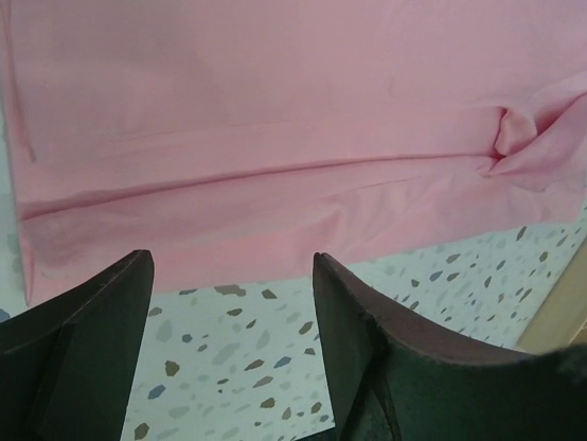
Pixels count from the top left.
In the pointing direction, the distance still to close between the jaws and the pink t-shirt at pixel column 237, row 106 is 0.123 m.
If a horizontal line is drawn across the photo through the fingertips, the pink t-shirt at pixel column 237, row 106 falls above it.
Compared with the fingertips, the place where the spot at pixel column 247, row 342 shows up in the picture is lower.
